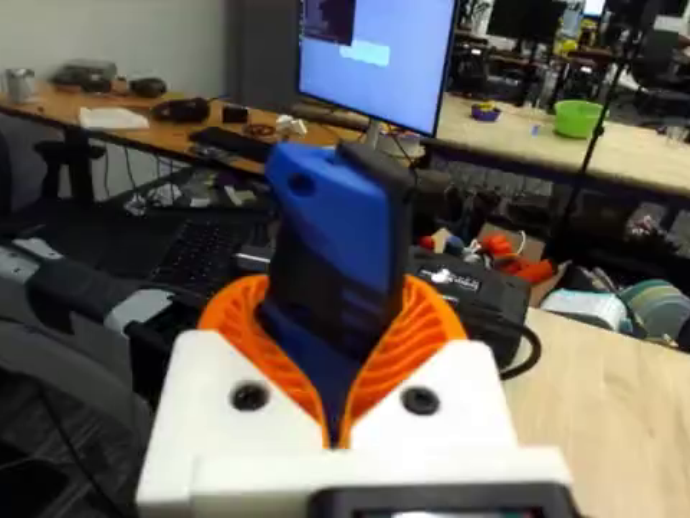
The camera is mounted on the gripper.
proximity winner the surface at x=373, y=65 vs the surface at x=302, y=123	the surface at x=373, y=65
proximity winner the surface at x=503, y=49 vs the surface at x=434, y=197	the surface at x=434, y=197
proximity winner the surface at x=112, y=328 vs the surface at x=544, y=179	the surface at x=112, y=328
the surface at x=617, y=217 camera range	2.42 m
